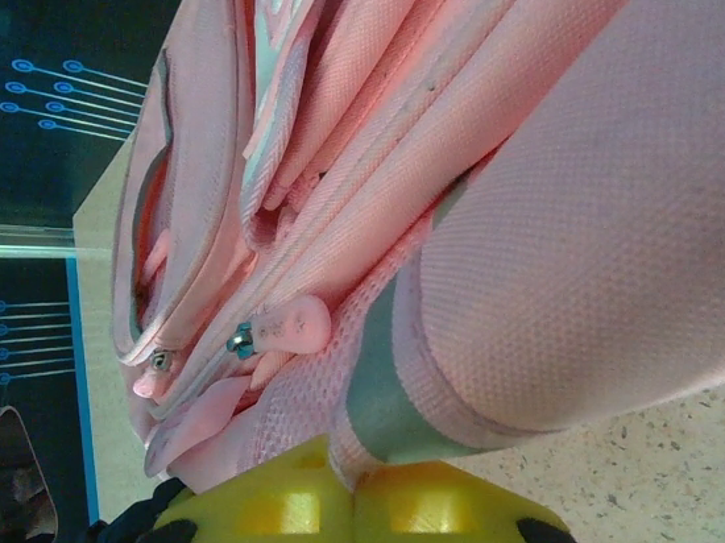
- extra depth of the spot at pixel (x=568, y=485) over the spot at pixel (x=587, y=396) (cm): 16.0
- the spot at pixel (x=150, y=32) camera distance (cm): 46.4
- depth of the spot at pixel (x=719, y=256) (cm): 5.4
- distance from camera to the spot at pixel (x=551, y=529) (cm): 6.1
